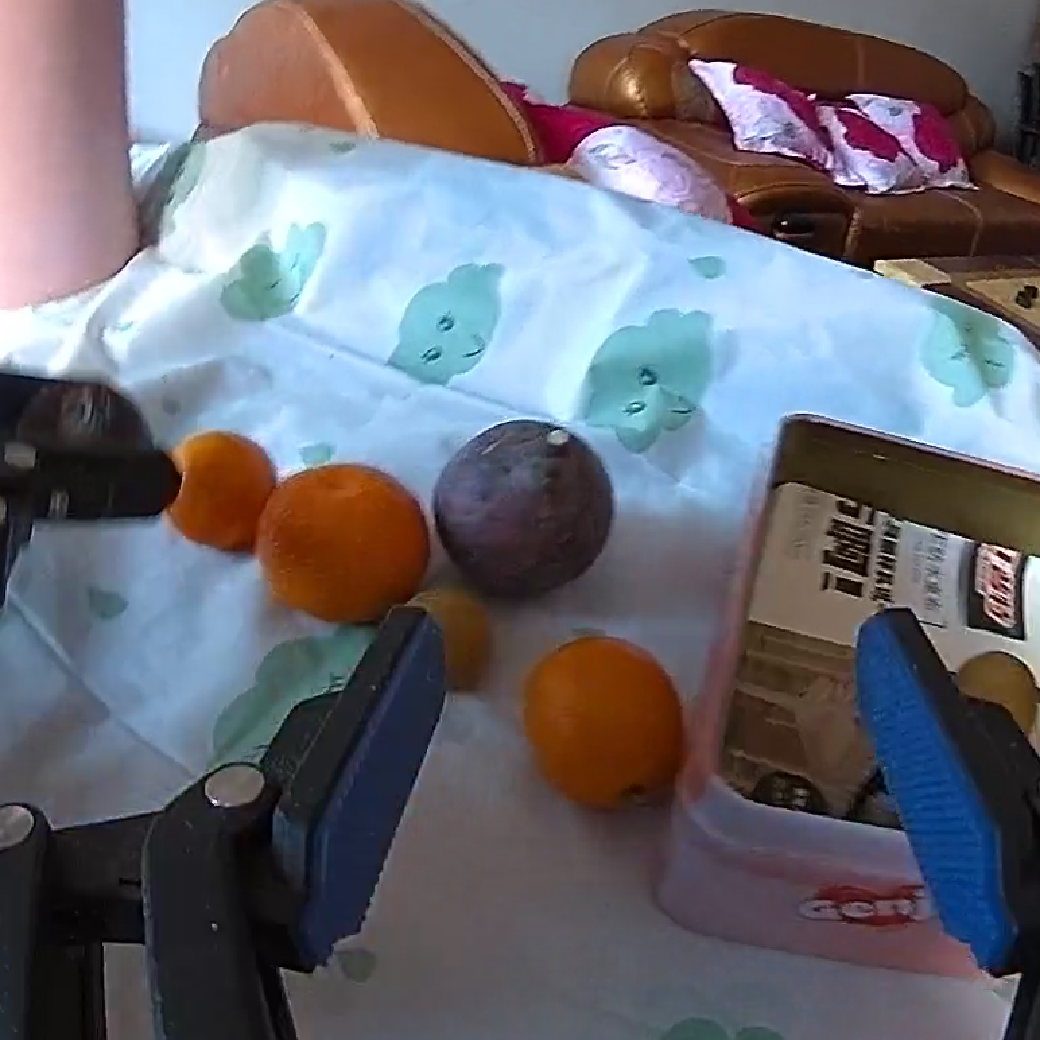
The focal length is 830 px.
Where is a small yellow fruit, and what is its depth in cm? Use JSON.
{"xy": [468, 632], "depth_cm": 19.3}
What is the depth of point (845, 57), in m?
2.90
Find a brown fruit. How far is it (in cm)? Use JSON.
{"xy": [519, 499], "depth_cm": 21.1}
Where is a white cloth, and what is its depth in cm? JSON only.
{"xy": [519, 954], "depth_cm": 13.8}
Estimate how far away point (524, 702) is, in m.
0.18
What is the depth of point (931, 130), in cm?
291.3
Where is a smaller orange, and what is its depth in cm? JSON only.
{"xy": [228, 480], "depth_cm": 21.4}
